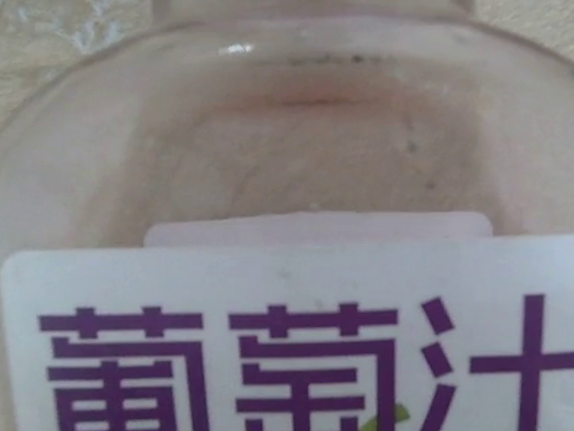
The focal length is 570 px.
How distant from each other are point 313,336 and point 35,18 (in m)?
0.066

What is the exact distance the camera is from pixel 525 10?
8.7cm

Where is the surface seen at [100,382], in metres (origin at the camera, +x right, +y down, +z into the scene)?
(-0.018, 0.016, 0.055)

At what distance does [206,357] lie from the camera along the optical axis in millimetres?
54

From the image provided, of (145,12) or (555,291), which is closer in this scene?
(555,291)

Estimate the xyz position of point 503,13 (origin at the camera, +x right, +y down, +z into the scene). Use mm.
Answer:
(33, -31, 87)

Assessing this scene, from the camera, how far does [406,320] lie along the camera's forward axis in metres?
0.053

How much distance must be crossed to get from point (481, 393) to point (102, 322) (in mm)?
37

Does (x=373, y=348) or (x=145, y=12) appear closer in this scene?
(x=373, y=348)

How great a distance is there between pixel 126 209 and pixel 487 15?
6.3 centimetres

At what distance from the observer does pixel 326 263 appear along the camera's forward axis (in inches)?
2.12

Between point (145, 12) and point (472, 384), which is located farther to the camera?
point (145, 12)

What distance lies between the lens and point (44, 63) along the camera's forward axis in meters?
0.088

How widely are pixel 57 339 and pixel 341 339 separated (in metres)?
0.027

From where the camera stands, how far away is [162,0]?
0.276 feet

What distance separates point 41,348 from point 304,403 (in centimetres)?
2.6

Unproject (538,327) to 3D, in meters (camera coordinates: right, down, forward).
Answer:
(0.024, 0.011, 0.053)

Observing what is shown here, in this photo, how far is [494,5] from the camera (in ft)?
0.287

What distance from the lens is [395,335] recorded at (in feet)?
0.175

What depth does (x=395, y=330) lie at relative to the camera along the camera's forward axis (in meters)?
0.053
